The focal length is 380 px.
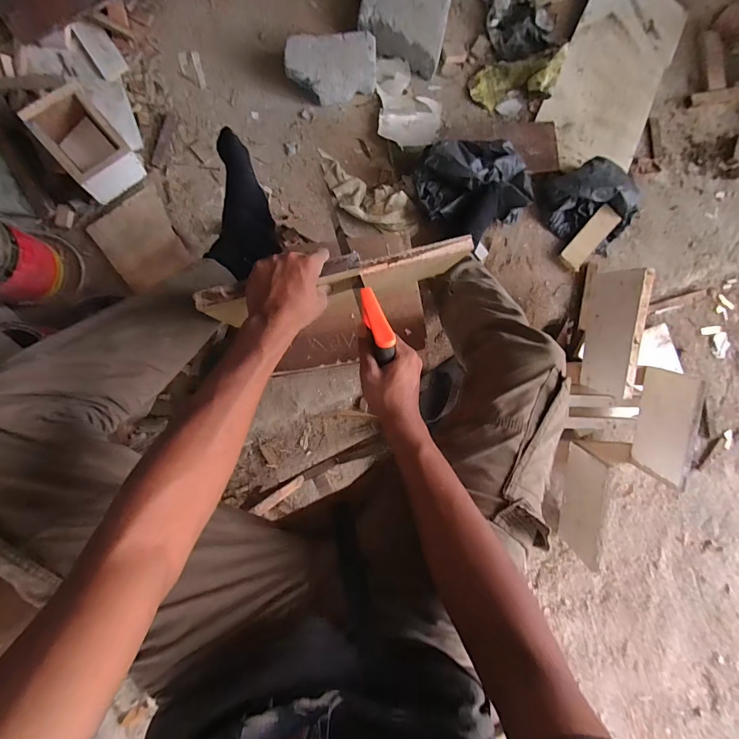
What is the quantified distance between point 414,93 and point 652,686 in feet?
5.363

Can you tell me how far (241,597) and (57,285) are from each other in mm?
851

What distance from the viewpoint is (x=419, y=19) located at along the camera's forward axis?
2.882ft

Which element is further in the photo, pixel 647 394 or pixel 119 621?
pixel 647 394

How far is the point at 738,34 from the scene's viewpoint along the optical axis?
1.007 metres

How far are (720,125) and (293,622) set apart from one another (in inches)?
58.23

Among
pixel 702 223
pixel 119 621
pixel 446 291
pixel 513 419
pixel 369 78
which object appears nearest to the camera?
pixel 119 621

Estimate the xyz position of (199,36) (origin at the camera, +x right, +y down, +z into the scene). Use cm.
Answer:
(-39.9, -78.2, 89.7)

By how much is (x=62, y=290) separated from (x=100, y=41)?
1.860 feet

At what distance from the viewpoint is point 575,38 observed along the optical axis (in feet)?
3.129

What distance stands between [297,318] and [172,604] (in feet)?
1.052

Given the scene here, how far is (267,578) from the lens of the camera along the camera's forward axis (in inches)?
16.73

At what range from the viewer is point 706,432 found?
1.013 m

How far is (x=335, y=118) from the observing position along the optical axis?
0.914m

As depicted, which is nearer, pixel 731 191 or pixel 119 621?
pixel 119 621

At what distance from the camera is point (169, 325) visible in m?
0.531

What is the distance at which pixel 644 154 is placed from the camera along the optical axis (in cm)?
98.8

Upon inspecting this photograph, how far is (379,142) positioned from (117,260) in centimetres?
66.4

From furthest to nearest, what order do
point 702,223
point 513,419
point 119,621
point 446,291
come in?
1. point 702,223
2. point 446,291
3. point 513,419
4. point 119,621

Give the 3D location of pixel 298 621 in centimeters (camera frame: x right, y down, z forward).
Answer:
(-7.1, 25.1, 38.0)

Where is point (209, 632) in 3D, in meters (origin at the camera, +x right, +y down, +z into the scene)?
(-0.160, 0.263, 0.382)

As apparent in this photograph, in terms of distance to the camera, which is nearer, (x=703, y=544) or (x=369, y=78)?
(x=369, y=78)

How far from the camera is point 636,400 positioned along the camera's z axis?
0.944 meters
